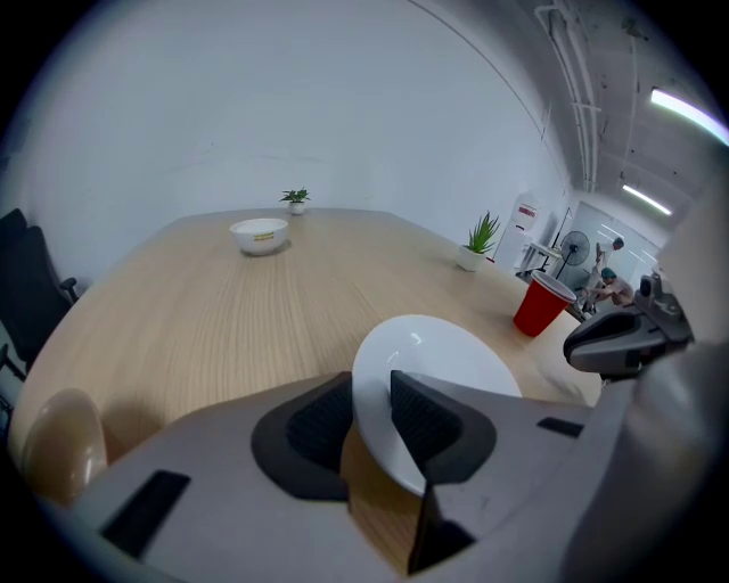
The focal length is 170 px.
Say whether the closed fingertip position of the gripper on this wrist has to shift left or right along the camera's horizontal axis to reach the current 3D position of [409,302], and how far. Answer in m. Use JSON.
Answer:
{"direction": "right", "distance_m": 0.046}

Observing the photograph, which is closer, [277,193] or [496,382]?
[496,382]

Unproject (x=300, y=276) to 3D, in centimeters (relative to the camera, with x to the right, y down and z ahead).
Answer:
(-9.8, -1.8, 23.6)

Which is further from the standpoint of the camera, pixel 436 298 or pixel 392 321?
pixel 436 298

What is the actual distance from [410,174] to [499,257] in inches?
67.87

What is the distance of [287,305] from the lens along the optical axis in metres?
0.182

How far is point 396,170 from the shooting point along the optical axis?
830 mm

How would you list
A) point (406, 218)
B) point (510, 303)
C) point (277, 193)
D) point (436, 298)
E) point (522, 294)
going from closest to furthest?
point (436, 298), point (510, 303), point (522, 294), point (277, 193), point (406, 218)

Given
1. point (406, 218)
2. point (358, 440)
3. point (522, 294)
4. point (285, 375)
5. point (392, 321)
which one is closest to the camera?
point (358, 440)

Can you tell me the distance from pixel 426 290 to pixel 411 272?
0.189 feet

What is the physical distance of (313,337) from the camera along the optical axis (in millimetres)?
153

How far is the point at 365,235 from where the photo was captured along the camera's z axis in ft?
1.493

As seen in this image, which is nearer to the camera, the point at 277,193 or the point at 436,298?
the point at 436,298

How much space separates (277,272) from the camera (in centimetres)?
23.5

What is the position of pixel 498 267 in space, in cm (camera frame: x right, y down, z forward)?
(39.1, -6.5, 44.3)

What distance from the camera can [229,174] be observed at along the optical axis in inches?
20.44

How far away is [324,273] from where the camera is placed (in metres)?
0.251

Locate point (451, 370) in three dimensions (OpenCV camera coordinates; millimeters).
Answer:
(73, 73, 134)

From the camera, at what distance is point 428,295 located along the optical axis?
24.7 cm

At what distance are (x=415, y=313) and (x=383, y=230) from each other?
39.1cm

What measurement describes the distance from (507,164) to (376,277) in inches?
78.29

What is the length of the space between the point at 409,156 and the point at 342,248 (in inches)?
33.73

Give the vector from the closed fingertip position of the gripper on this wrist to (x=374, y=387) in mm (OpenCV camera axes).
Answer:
(-4, 18, 3)

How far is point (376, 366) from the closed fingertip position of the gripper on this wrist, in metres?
0.014

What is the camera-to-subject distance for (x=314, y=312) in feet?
0.592

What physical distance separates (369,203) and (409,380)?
3.085ft

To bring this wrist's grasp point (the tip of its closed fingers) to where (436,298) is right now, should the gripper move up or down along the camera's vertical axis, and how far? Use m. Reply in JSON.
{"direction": "up", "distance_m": 0.038}
